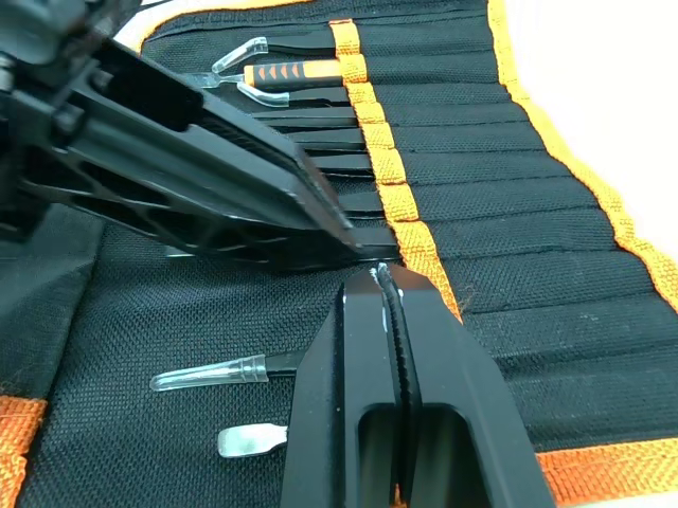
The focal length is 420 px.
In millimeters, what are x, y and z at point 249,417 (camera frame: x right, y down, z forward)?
(-20, 38, 93)

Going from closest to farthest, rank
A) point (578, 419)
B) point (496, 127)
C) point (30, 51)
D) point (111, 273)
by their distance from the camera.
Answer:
point (30, 51), point (578, 419), point (111, 273), point (496, 127)

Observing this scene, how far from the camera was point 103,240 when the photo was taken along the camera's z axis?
0.392 ft

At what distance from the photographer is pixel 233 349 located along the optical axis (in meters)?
0.103

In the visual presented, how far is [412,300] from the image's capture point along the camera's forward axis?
0.078 meters

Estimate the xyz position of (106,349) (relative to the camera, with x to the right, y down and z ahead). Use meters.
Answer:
(-0.059, 0.025, 0.103)

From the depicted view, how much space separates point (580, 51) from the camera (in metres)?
0.189

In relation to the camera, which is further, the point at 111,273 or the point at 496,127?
the point at 496,127

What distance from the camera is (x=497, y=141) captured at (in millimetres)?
148

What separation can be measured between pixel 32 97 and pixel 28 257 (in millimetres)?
61

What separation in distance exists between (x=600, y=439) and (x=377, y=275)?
0.199 feet

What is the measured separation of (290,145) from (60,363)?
7.9 cm

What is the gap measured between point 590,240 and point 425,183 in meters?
0.051

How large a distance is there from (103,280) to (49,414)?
36 millimetres

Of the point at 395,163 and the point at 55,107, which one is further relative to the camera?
the point at 395,163

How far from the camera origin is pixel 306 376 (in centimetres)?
6.5

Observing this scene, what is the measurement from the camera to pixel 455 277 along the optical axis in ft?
0.370

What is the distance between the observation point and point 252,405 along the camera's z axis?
95 millimetres

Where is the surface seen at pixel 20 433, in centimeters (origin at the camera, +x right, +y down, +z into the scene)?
(-6.8, 3.9, 8.7)

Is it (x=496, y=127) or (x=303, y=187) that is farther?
(x=496, y=127)

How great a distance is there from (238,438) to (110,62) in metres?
0.085

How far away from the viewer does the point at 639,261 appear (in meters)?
0.117

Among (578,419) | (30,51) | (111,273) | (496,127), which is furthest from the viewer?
(496,127)
